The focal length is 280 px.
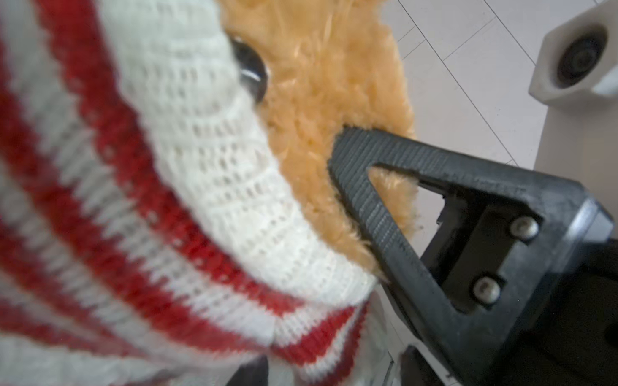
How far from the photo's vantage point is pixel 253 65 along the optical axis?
62mm

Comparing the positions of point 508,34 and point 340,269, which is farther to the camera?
point 508,34

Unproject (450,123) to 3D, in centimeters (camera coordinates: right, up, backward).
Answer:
(29.8, 13.5, -57.2)

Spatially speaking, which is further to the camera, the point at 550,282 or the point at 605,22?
the point at 605,22

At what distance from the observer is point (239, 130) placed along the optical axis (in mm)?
51

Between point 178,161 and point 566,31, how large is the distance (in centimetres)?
17.0

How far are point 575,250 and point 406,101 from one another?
6.7cm

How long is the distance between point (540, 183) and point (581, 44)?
3.12 inches

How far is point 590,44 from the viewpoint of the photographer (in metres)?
0.110

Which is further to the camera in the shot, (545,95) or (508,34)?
(508,34)

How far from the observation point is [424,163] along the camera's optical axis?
9.2cm

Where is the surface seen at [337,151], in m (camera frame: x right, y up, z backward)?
(0.009, 0.011, -0.084)

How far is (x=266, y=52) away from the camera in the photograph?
0.065 m

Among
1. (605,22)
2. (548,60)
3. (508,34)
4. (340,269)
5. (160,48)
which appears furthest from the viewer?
(508,34)

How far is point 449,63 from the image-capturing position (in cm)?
57.2

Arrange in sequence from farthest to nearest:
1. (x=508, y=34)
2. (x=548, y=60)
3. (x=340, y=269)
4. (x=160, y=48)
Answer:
(x=508, y=34) → (x=548, y=60) → (x=340, y=269) → (x=160, y=48)

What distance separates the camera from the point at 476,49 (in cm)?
55.1

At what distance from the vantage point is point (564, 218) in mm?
79

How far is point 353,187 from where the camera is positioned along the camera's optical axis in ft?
0.271

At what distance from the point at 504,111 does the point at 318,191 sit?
24.25 inches

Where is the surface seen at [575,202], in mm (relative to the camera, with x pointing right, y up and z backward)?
(81, -3, -79)

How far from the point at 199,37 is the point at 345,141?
49 mm

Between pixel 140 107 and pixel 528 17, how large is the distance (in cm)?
71.6
